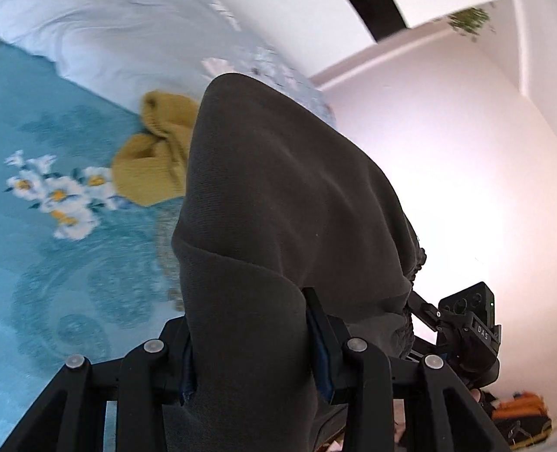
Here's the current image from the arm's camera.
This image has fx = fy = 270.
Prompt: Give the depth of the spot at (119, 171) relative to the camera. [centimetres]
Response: ~37.8 cm.

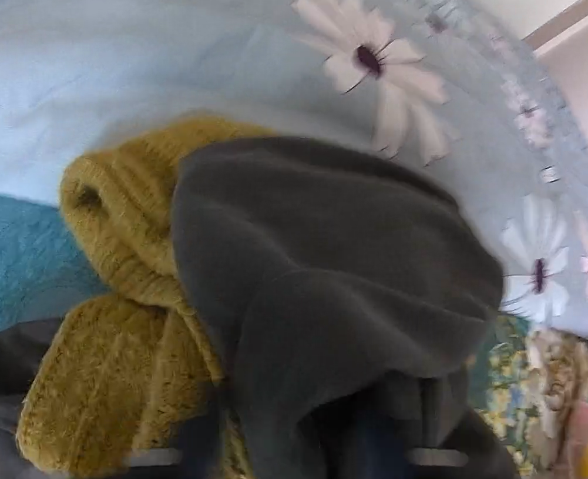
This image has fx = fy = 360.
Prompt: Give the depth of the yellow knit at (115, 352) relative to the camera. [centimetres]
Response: ~14.2 cm.

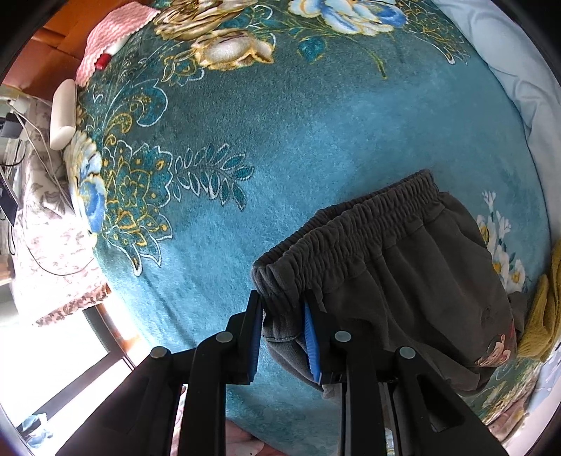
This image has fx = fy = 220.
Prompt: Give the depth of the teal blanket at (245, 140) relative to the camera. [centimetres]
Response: ~20.4 cm.

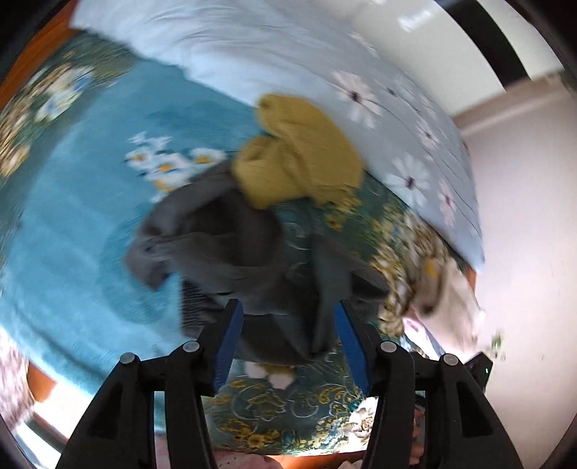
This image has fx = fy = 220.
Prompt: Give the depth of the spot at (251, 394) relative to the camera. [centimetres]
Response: ~36.8 cm.

